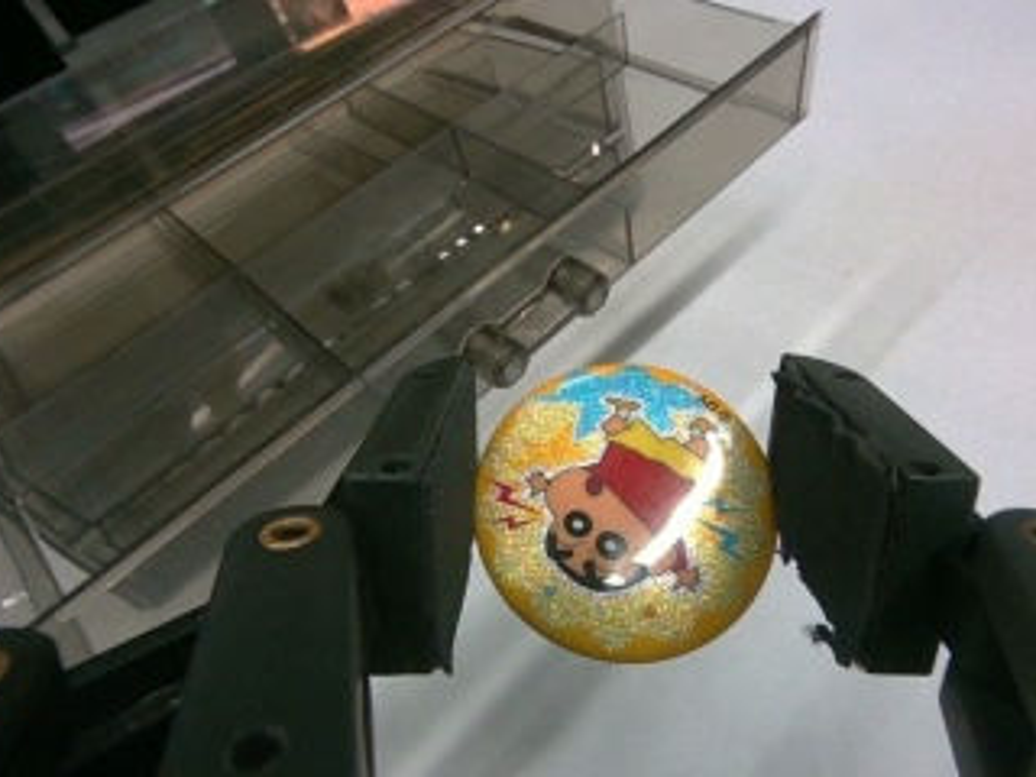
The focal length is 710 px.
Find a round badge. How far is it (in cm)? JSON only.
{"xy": [623, 519], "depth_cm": 8.9}
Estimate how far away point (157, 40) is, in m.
0.256
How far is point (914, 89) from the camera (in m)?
0.314
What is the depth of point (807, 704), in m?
0.168
